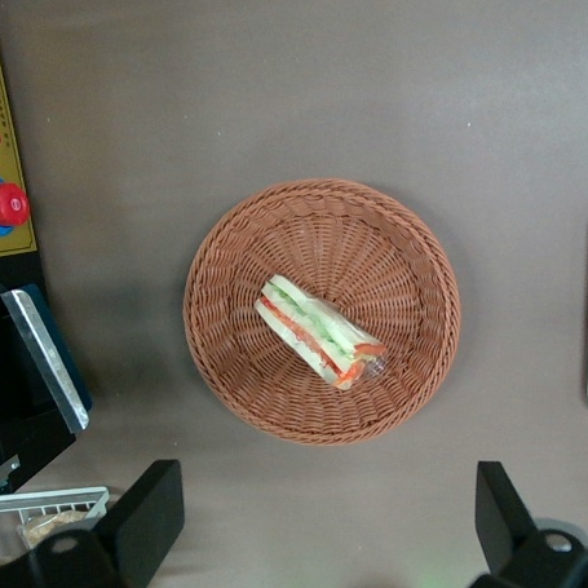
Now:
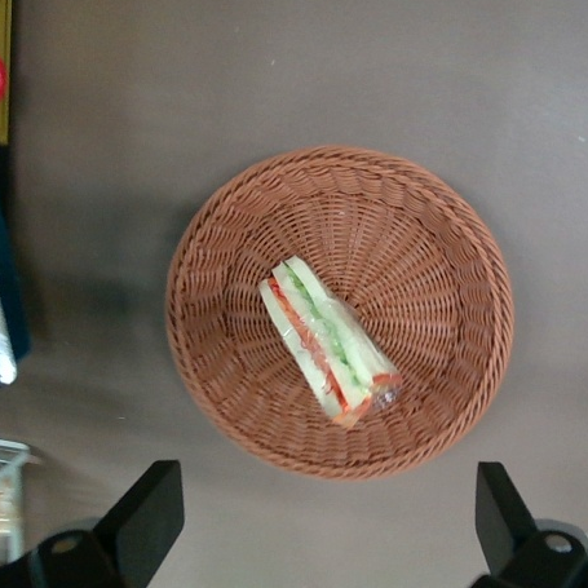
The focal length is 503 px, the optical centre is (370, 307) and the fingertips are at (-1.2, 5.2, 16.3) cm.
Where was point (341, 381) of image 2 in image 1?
[332, 355]
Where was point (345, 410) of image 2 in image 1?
[341, 376]
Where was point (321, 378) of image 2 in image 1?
[316, 357]
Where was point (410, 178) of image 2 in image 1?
[343, 192]
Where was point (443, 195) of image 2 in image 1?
[372, 197]
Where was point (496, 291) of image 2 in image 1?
[434, 258]
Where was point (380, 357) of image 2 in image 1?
[360, 333]
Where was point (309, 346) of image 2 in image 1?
[302, 338]
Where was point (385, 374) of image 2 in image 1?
[366, 343]
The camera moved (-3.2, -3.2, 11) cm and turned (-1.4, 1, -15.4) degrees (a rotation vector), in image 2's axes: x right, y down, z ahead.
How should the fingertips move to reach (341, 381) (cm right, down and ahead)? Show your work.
Same point in image 1: (332, 355)
Lens distortion: small
Without the rotation = (332, 355) rotated by (1.4, -1, 15.4) degrees = (314, 330)
Disparity in y = 330 − 381 = -51 px
Pixels from centre = 330 − 307 = 23 px
Depth = (focal length × move down − pixels from centre × move ahead) / disparity = (503 × (-3.2) − 23 × 11) / (-51) = (-1609.6 − 253) / (-51) = -1862.6 / (-51) = 36.5 cm
Right of the camera = (x − centre x) × depth / focal length = (341 − 370) × 36.5 / 503 = -2.1 cm
Down from the camera = (y − centre y) × depth / focal length = (381 − 307) × 36.5 / 503 = 5.4 cm
Offset = (right, down, depth) − fingertips = (-2.1, 5.4, 36.5) − (-1.2, 5.2, 16.3) = (-0.9, 0.2, 20.2) cm
Between the fingers? no
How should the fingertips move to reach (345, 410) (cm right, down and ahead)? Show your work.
Same point in image 1: (341, 376)
Lens distortion: small
Without the rotation = (341, 376) rotated by (1.4, -1, 15.4) degrees = (317, 352)
Disparity in y = 352 − 410 = -58 px
Pixels from centre = 352 − 307 = 45 px
Depth = (focal length × move down − pixels from centre × move ahead) / disparity = (503 × (-3.2) − 45 × 11) / (-58) = (-1609.6 − 495) / (-58) = -2104.6 / (-58) = 36.3 cm
Right of the camera = (x − centre x) × depth / focal length = (345 − 370) × 36.3 / 503 = -1.8 cm
Down from the camera = (y − centre y) × depth / focal length = (410 − 307) × 36.3 / 503 = 7.4 cm
Offset = (right, down, depth) − fingertips = (-1.8, 7.4, 36.3) − (-1.2, 5.2, 16.3) = (-0.6, 2.2, 20.0) cm
Between the fingers? no
